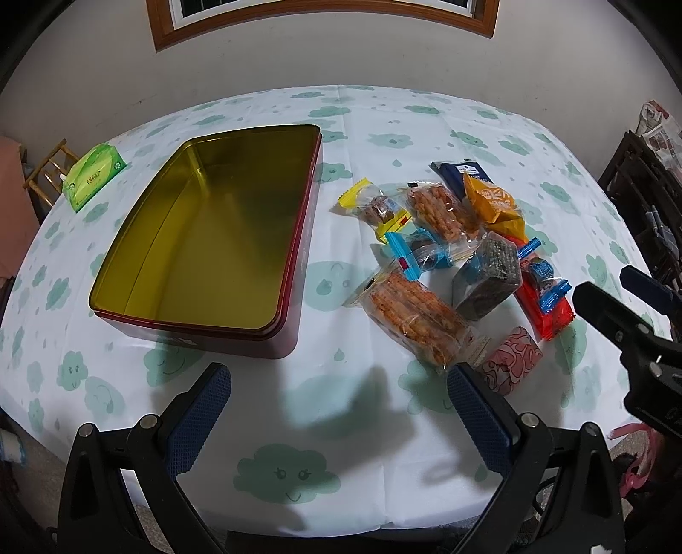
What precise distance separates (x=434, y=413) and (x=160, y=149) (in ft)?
1.80

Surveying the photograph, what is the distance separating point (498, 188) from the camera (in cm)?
20.4

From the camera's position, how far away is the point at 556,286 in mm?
171

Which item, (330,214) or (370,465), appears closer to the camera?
(370,465)

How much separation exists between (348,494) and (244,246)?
21.1cm

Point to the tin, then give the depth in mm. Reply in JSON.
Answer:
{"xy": [204, 239], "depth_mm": 228}

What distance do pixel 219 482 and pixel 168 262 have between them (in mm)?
199

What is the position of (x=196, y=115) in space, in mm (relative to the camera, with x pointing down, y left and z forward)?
(-378, 311, 411)

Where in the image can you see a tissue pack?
[94, 177]

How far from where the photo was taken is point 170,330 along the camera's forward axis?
0.14 meters

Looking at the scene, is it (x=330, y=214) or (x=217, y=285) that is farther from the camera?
(x=330, y=214)

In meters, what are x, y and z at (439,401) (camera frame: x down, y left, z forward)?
(0.075, -0.067, 0.158)

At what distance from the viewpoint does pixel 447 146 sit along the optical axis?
32.0 centimetres

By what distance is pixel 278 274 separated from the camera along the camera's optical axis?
208mm

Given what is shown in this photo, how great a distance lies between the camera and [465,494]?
12.2 cm

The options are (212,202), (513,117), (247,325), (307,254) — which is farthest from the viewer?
(513,117)

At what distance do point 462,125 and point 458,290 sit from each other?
0.37 metres

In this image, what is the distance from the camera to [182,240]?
229 mm

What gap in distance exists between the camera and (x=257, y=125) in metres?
0.35
